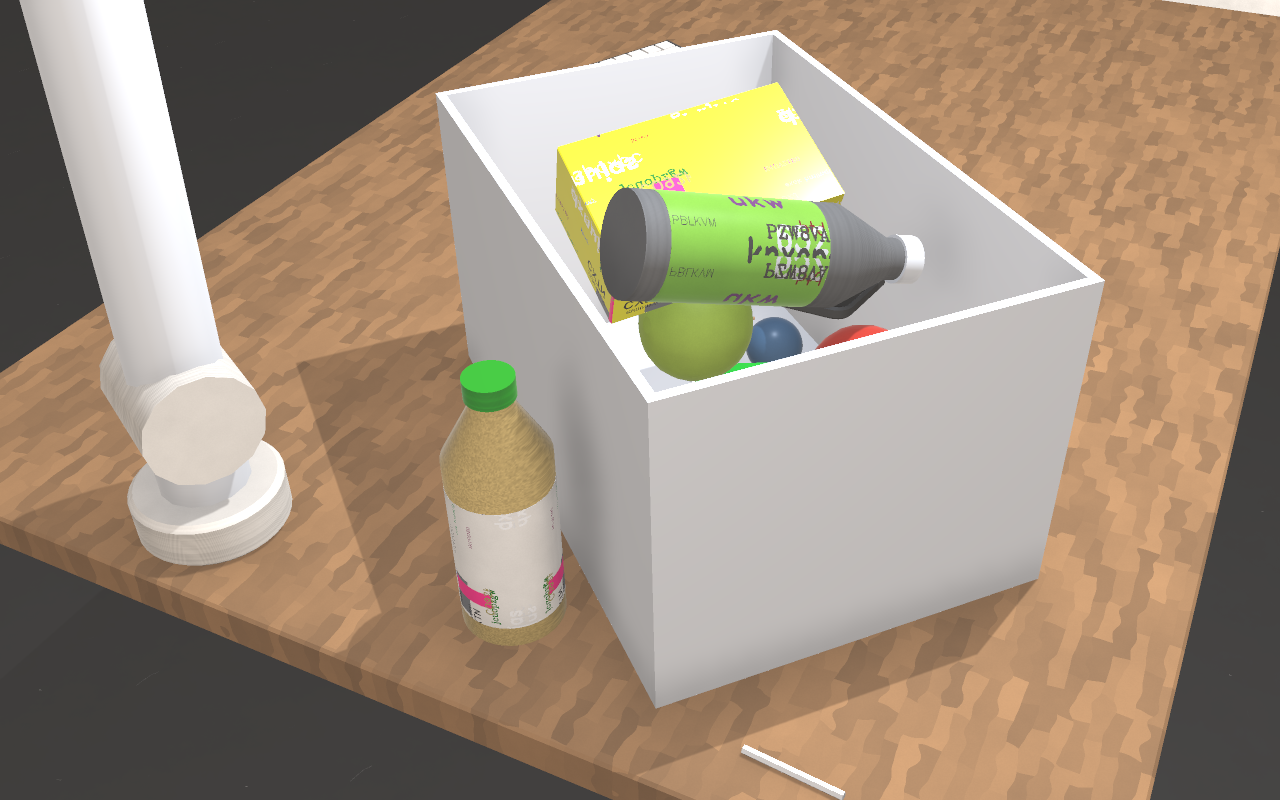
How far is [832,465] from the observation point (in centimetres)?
69.2

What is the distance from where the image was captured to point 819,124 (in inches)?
36.81

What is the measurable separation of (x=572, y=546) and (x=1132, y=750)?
0.353 meters

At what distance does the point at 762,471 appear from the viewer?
2.212 feet

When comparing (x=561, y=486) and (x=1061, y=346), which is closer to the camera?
(x=1061, y=346)

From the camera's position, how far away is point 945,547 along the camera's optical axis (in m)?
0.771

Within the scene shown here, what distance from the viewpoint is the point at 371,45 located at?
3845 mm

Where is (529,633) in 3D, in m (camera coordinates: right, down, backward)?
(-0.066, 0.140, -0.789)

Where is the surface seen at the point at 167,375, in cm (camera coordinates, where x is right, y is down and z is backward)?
(-28.1, -1.5, -78.4)

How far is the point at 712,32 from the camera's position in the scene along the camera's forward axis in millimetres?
1542

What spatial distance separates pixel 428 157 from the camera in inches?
51.38

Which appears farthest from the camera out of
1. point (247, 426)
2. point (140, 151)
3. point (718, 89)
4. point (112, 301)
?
point (718, 89)

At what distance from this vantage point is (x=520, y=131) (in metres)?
0.934

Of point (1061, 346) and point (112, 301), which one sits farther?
point (112, 301)

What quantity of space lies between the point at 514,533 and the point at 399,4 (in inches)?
144.54

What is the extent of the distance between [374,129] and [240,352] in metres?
0.398

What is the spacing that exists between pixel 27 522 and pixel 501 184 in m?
0.405

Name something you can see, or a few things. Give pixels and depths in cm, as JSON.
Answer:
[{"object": "bottle", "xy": [745, 250], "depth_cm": 73.0}]
